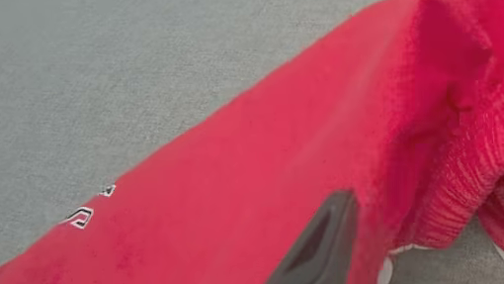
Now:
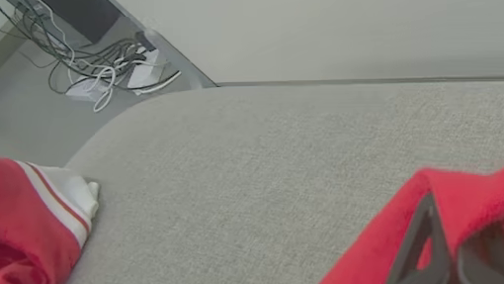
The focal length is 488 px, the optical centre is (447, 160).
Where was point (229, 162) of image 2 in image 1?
[54, 22]
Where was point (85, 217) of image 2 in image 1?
out of view
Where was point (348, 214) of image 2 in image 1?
[170, 44]
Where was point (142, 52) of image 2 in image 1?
out of view
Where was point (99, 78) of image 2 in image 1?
out of view
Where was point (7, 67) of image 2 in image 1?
out of view
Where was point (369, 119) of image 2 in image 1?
out of view
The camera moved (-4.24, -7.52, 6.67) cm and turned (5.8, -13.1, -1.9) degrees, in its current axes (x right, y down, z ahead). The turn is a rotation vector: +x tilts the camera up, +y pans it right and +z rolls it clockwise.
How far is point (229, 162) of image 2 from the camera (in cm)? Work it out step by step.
Same point in image 1: (54, 22)
Lens distortion: too large to triangulate
Depth by eye ~ 36.2 cm
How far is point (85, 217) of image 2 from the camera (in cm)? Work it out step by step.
Same point in image 1: out of view, so can't triangulate
Depth by eye ~ 37.1 cm
